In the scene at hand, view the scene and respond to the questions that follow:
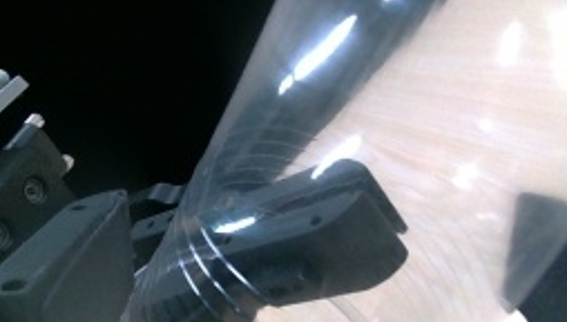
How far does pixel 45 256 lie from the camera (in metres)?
0.071

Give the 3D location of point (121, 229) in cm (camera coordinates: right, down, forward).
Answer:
(-3.1, 1.3, 9.1)

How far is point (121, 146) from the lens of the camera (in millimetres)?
1056

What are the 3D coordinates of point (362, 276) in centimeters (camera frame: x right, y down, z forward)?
(1.8, 2.7, 11.2)

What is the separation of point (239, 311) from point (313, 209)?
0.035 meters

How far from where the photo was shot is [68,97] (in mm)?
1005

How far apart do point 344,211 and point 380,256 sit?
0.58 inches

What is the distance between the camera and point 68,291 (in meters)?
0.070

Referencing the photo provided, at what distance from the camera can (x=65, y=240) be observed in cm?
7.6

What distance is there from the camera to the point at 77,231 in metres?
0.078

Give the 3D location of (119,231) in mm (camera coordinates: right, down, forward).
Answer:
(-31, 13, 89)

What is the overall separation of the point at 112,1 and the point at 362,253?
102.7 centimetres

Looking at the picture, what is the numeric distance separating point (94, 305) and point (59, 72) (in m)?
1.028

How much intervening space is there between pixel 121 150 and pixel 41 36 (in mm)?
274

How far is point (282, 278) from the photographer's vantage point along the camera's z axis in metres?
0.117

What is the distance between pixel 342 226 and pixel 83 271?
5.4cm

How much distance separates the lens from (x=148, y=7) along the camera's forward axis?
3.354 feet

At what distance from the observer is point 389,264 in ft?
0.363
